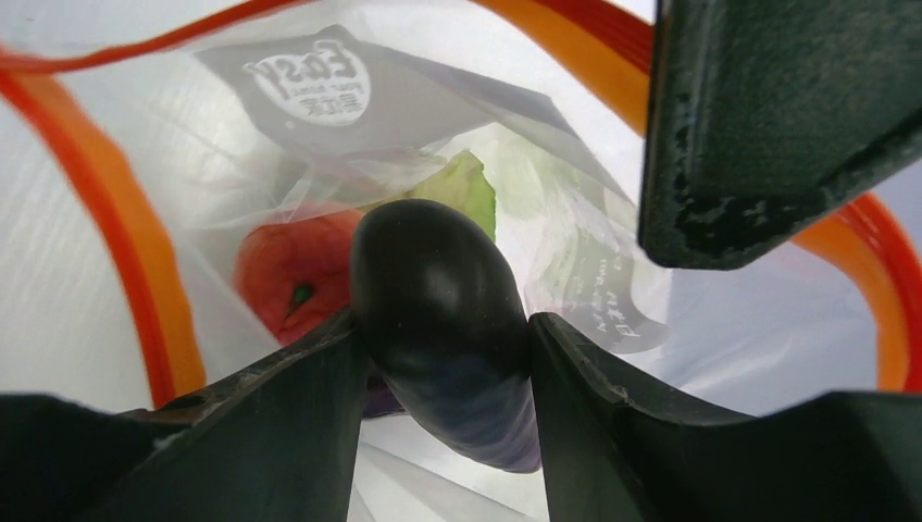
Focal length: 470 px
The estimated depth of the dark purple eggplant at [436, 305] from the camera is 10.9 centimeters.
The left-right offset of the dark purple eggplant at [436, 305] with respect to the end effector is 0.2 centimeters to the left.
